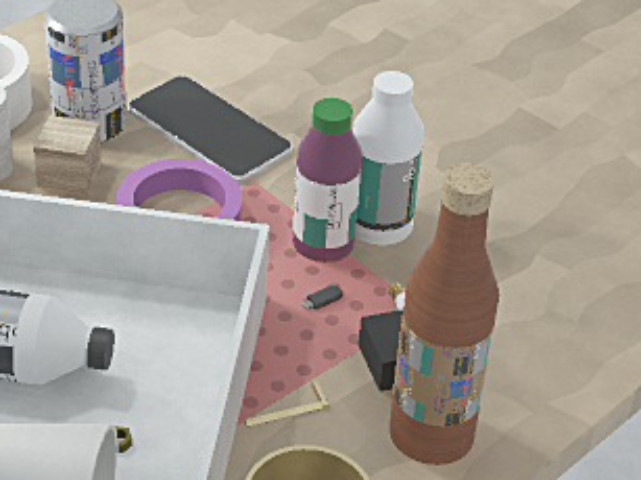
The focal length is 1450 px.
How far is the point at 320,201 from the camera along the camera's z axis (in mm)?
1129

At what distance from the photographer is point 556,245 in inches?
47.30

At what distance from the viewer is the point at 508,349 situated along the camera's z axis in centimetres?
110.9

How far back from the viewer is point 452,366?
0.957 meters
